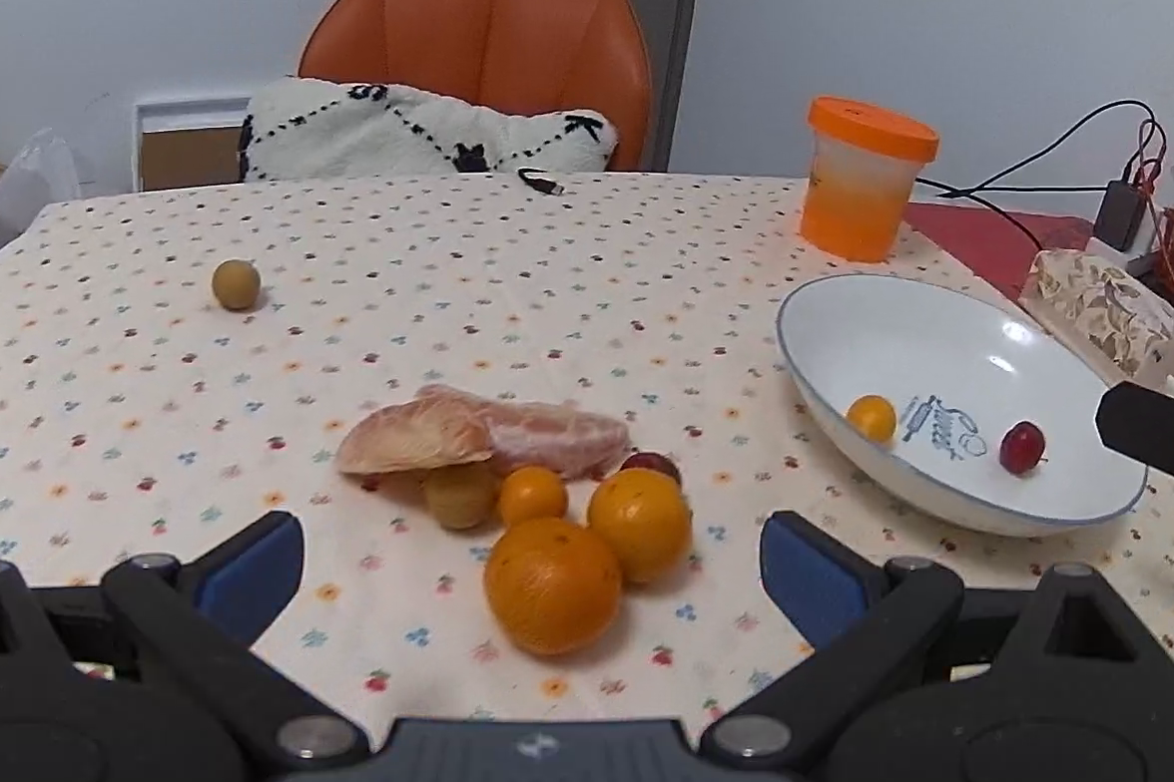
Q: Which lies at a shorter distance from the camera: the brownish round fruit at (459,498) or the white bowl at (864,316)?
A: the brownish round fruit
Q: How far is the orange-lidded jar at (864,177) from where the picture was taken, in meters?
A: roughly 0.489 meters
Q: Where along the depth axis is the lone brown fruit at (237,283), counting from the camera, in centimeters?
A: roughly 36.4 centimeters
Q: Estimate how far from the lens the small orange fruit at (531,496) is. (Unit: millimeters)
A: roughly 251 millimeters
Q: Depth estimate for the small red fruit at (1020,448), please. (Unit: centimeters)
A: roughly 29.6 centimeters
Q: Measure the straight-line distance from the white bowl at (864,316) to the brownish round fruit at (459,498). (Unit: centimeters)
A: roughly 25.9 centimeters
